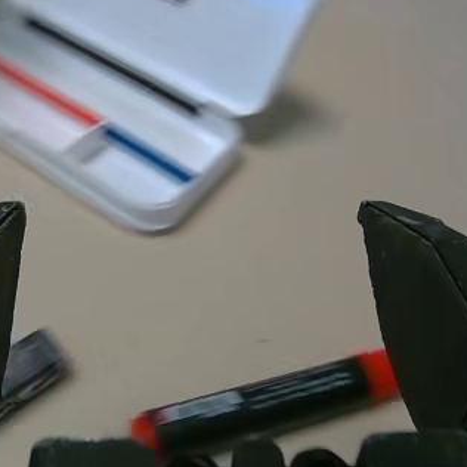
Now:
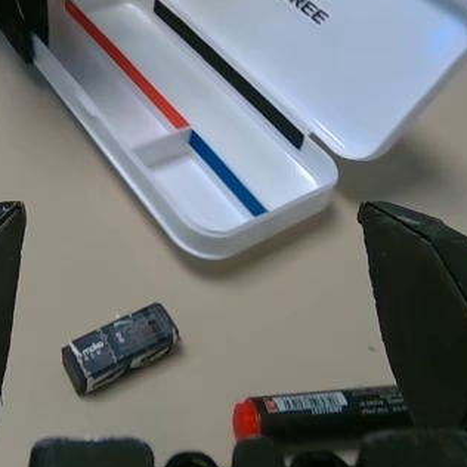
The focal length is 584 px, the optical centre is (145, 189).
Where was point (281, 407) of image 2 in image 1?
[171, 416]
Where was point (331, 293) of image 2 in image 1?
[218, 292]
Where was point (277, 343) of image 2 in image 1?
[168, 351]
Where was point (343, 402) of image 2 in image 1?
[234, 401]
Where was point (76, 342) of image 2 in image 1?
out of view
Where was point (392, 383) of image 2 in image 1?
[283, 372]
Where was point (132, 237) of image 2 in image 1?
hidden
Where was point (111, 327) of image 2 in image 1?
out of view
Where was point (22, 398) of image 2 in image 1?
out of view
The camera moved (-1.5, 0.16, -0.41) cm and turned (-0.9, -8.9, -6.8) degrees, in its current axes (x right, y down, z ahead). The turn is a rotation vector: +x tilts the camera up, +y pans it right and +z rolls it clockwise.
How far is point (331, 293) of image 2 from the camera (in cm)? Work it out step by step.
Same point in image 1: (218, 292)
Lens distortion: small
With the camera's turn undone = (218, 292) rotated by (0.9, 8.9, 6.8) degrees = (299, 299)
Shift in x = 299 - 331 = -32 px
Pixels from centre = 299 - 145 = 154 px
Depth = (focal length * move right - pixels from centre * move ahead) / shift = (584 * (-1.5) - 154 * (-0.41)) / (-32) = (-876 - (-63.14)) / (-32) = -812.86 / (-32) = 25.4 cm
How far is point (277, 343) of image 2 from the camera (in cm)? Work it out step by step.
Same point in image 1: (168, 351)
Lens distortion: small
With the camera's turn undone = (168, 351) rotated by (0.9, 8.9, 6.8) degrees = (240, 351)
Shift in x = 240 - 277 = -37 px
Pixels from centre = 240 - 145 = 95 px
Depth = (focal length * move right - pixels from centre * move ahead) / shift = (584 * (-1.5) - 95 * (-0.41)) / (-37) = (-876 - (-38.95)) / (-37) = -837.05 / (-37) = 22.6 cm
